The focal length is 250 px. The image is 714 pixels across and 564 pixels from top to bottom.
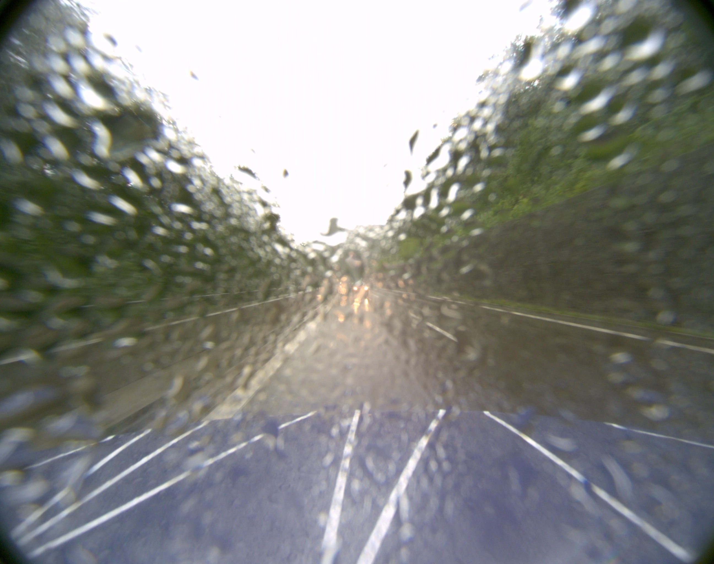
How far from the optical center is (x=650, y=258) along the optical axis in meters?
7.23

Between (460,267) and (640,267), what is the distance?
13.0 m

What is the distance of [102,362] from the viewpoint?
3.10 meters

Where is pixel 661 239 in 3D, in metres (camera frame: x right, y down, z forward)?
(8.57, -1.28, 7.09)

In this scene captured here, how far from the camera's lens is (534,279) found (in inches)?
462

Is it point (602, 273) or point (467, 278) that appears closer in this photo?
point (602, 273)

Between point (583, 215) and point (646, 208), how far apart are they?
2365mm

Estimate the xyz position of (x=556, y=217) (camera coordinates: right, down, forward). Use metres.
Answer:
(9.16, -3.09, 11.57)

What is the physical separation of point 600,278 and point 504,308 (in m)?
3.95

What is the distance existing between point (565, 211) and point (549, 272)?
2.98m

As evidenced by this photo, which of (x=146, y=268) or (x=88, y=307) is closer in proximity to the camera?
(x=88, y=307)

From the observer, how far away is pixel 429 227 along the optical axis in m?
77.3

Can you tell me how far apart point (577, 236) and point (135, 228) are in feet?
78.4

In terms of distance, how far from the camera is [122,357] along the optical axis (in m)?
3.35

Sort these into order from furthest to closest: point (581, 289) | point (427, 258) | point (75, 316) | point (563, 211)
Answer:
point (427, 258)
point (563, 211)
point (581, 289)
point (75, 316)

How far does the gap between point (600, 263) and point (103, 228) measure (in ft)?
80.6

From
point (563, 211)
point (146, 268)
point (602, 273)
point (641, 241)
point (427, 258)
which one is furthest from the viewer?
point (427, 258)

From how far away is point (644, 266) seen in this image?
7327 millimetres

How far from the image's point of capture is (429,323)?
8.92 meters

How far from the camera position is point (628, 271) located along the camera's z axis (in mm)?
7674

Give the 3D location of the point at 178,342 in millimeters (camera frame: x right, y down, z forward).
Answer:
(-3165, 1025, 4422)

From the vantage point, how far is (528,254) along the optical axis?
12.7 m
